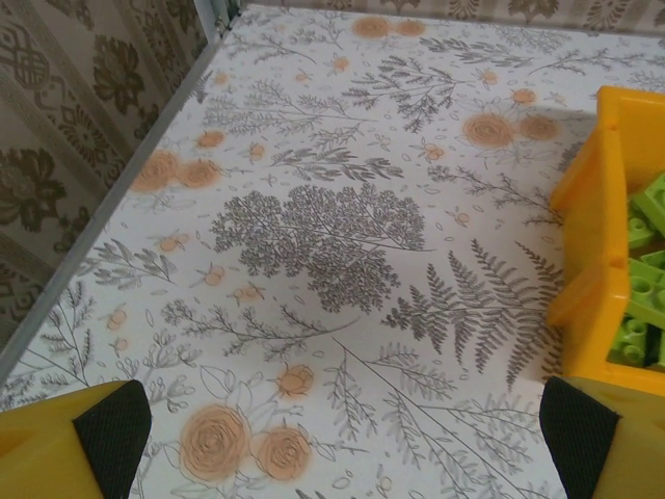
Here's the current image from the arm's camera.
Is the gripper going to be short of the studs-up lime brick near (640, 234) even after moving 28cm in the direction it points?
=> No
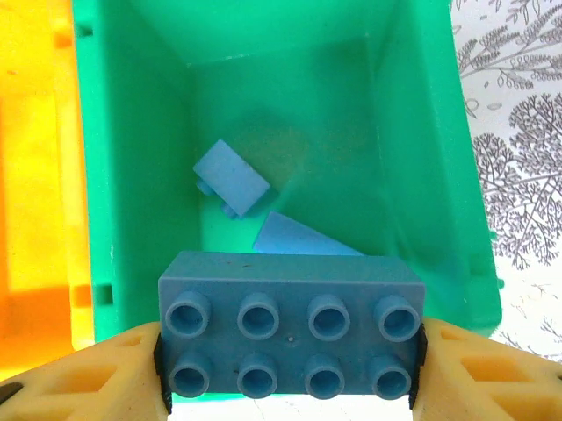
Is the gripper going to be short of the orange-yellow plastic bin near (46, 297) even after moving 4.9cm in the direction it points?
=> Yes
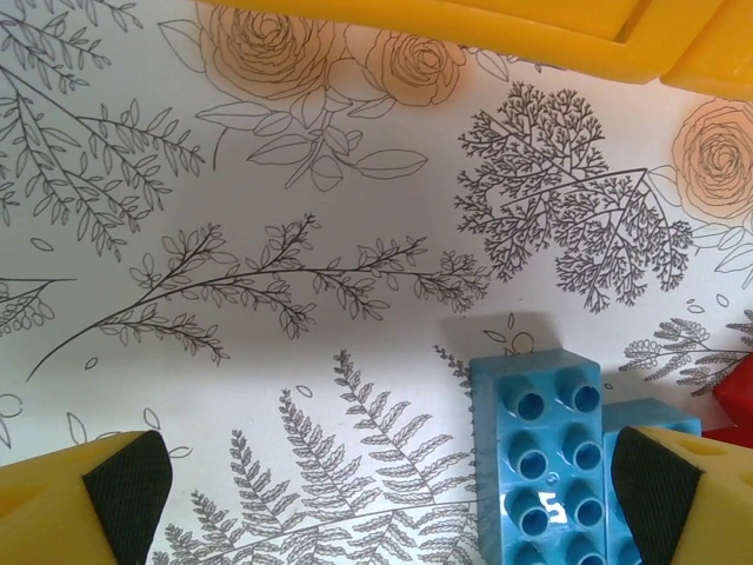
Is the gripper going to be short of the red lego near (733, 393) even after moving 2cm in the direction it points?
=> Yes
